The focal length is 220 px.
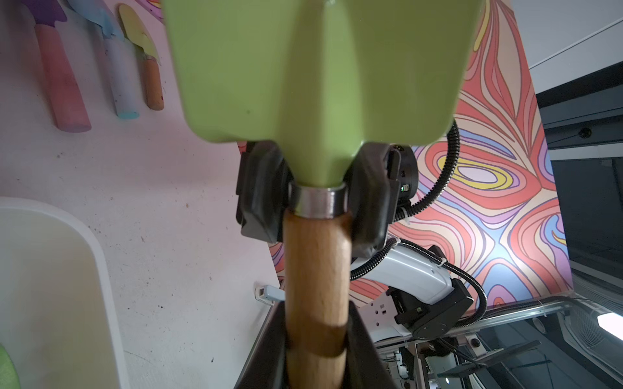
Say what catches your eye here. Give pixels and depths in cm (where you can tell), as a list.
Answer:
- shovel (317,84): 4.7 cm
- metal ring (318,202)

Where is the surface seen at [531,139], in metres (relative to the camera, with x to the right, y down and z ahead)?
(0.653, -0.146, 0.647)

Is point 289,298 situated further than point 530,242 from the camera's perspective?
No

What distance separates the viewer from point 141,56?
37.6 centimetres

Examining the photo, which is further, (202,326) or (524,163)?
(524,163)

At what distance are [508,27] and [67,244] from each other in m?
1.004

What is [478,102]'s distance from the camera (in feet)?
2.135

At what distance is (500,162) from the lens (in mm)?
661

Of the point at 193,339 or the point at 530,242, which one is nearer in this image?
the point at 193,339

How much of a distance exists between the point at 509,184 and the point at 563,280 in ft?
1.099

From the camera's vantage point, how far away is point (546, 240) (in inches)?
26.42

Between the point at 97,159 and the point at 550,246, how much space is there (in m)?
1.095

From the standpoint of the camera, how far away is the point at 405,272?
1.015 feet

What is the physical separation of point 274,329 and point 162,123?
427mm

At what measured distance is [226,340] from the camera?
1.300ft

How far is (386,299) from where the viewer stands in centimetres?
40.9

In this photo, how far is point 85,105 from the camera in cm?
26.5

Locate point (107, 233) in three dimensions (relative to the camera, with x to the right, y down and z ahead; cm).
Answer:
(-23.7, 4.5, 25.1)
